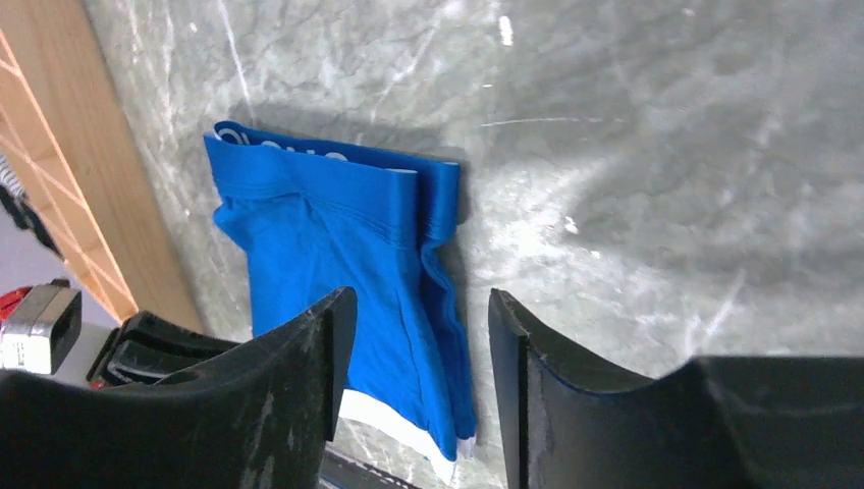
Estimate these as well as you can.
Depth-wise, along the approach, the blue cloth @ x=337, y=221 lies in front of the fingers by 6.1 cm.
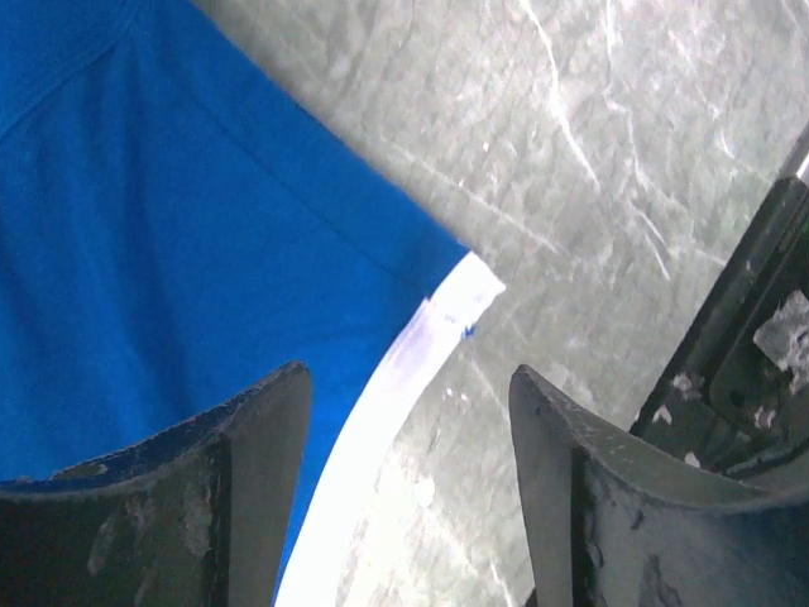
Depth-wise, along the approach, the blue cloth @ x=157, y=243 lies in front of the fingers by 5.3 cm.
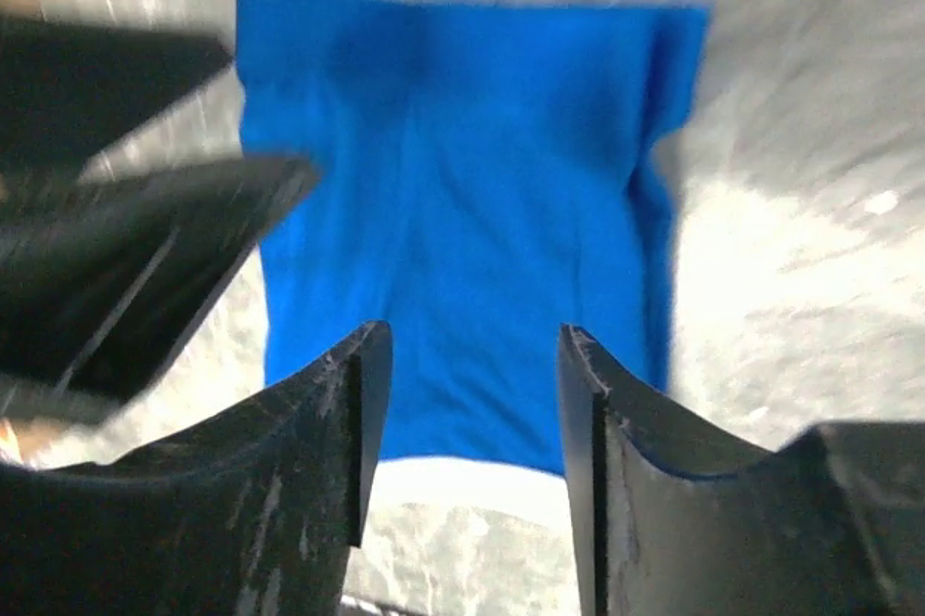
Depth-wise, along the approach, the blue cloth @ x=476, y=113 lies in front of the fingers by 8.8 cm.
